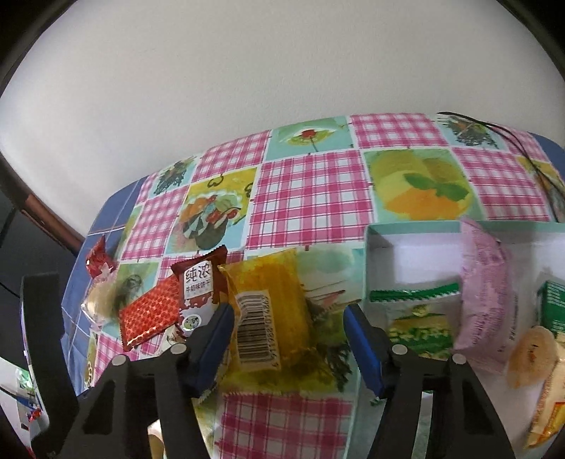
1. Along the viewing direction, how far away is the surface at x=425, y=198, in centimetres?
16.8 cm from the camera.
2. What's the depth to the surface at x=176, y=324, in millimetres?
Close to 187 mm.
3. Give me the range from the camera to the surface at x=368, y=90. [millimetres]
I'd estimate 236 mm.
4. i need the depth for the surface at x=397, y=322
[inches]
About 4.5 in from the camera.
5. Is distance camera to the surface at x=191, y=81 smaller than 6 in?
No.
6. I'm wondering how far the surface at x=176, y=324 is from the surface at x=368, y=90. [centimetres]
~38.3 cm
